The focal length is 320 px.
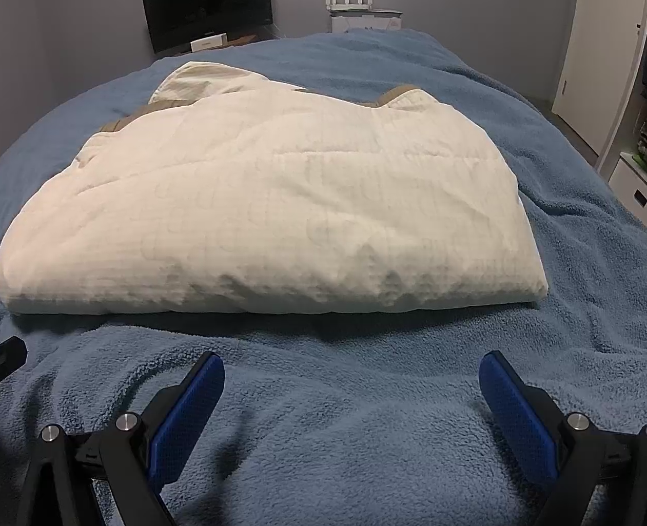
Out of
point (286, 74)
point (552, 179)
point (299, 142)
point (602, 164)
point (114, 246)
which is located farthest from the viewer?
point (602, 164)

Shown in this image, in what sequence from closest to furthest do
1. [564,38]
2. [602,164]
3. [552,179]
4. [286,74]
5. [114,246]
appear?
[114,246] → [552,179] → [286,74] → [602,164] → [564,38]

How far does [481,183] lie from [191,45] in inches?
66.80

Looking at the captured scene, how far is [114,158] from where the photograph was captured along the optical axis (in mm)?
235

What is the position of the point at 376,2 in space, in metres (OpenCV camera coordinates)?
(0.252, -1.474, 1.312)

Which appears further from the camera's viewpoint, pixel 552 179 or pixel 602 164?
pixel 602 164

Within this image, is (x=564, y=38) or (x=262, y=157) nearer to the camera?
(x=262, y=157)

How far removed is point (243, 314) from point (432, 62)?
0.655 metres

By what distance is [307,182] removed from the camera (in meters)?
0.207

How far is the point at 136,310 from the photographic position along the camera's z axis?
7.63 inches

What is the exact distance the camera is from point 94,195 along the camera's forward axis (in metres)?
0.203

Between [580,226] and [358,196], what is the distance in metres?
0.246

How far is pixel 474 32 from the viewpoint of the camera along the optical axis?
142.6 centimetres

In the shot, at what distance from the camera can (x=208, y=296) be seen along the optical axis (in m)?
0.189

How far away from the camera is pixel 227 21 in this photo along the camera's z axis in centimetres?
129.3

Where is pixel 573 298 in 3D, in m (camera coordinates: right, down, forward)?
(0.215, 0.030, 0.208)

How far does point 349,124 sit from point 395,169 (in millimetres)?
70

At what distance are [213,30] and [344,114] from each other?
1680 mm

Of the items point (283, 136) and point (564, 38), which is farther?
point (564, 38)

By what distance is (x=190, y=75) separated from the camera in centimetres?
35.8

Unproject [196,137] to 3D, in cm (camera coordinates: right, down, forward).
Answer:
(-11.2, -10.8, 24.3)

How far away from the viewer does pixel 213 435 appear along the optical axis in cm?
12.4

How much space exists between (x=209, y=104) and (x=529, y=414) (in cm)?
34.8
